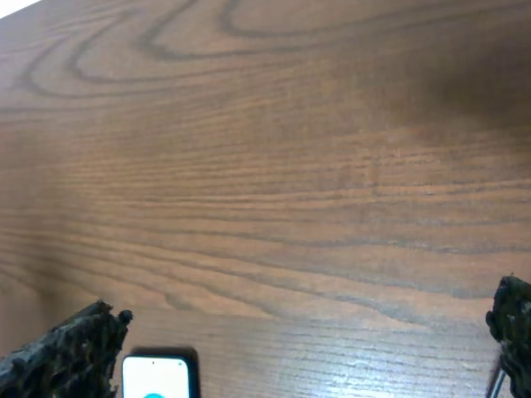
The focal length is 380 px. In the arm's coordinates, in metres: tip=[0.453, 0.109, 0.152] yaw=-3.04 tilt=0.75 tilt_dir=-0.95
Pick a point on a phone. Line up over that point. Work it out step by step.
Phone: at (160, 370)
Spot straight below the gripper: (397, 291)
Error right in the picture: about -0.187 m
Error up in the picture: about -0.067 m
Picture right, in the arm's axes = (cos(yaw), sin(yaw)) = (cos(-3.04), sin(-3.04)) = (-0.995, -0.101)
Picture up, in the arm's axes = (-sin(yaw), cos(yaw)) = (0.101, -0.995)
Move = error right * picture right + error up * picture up = -0.187 * (-0.995, -0.101) + (-0.067) * (0.101, -0.995) = (0.179, 0.086) m
Target = tip + move = (0.453, 0.109) + (0.179, 0.086) = (0.632, 0.195) m
Length of the move = sqrt(0.179^2 + 0.086^2) = 0.199 m
Already lined up (within 0.02 m)? 0.199 >= 0.02, so no
